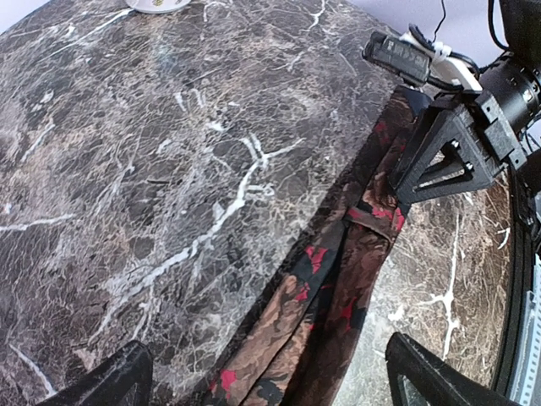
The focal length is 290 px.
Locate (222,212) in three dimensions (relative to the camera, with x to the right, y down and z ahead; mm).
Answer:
(-29, 6, 206)

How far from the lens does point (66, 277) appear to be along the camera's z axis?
159 millimetres

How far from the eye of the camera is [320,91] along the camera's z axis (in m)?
0.283

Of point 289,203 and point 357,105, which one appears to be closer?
point 289,203

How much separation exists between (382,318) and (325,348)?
0.201 feet

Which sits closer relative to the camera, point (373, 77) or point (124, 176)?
point (124, 176)

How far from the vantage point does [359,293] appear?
0.188 m

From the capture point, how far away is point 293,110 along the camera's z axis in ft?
0.859

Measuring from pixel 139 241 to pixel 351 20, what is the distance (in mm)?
427

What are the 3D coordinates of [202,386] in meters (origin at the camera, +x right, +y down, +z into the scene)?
(-0.039, 0.116, 0.157)

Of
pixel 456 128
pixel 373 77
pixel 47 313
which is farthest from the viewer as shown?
pixel 373 77

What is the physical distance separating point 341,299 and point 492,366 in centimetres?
22.6

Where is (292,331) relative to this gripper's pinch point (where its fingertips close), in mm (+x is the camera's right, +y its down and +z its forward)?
(17, 31, 88)

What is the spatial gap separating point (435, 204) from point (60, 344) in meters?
0.349

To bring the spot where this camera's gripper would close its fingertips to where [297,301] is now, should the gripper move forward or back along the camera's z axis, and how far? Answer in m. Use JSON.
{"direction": "forward", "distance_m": 0.097}

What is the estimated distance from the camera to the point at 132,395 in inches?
3.03

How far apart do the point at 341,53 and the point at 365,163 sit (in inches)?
6.56

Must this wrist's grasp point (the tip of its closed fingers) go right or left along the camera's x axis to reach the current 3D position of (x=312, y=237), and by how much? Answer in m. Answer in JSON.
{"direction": "right", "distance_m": 0.035}

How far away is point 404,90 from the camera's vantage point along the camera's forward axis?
1.061ft

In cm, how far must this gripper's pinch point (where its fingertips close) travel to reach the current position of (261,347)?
8.8

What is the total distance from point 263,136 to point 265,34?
15.5 cm

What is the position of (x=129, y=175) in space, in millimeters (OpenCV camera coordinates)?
(-98, -21, 198)

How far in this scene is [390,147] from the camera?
26.9cm

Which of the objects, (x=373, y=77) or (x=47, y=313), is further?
(x=373, y=77)

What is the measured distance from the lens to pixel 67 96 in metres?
0.208

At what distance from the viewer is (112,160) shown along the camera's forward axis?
0.650ft

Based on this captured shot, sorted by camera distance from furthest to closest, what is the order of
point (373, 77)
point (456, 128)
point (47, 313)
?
point (373, 77) > point (456, 128) > point (47, 313)
